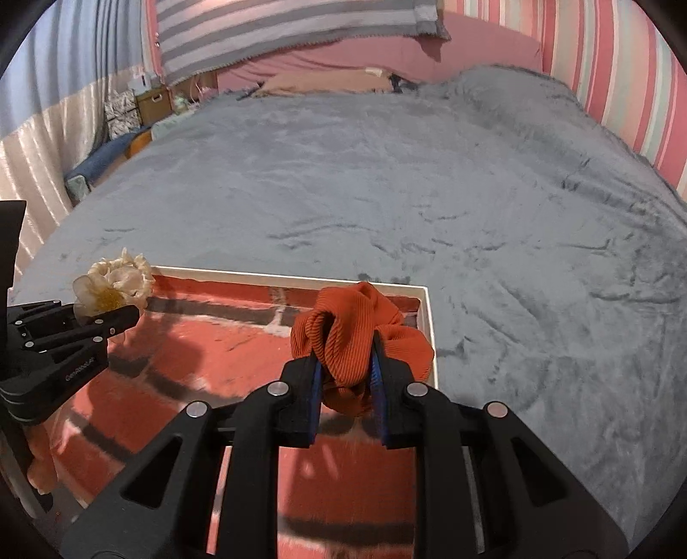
- Estimate depth: the point at [489, 216].
- 32.0 centimetres
- Distance of the orange scrunchie @ [357, 340] from the lens?
- 10.2 centimetres
- camera to the point at [478, 271] longer than camera to the point at [396, 477]? True or false?
- True
- Tell me the distance between the point at [489, 216] and the orange scrunchie @ [357, 340].
- 31.1 centimetres
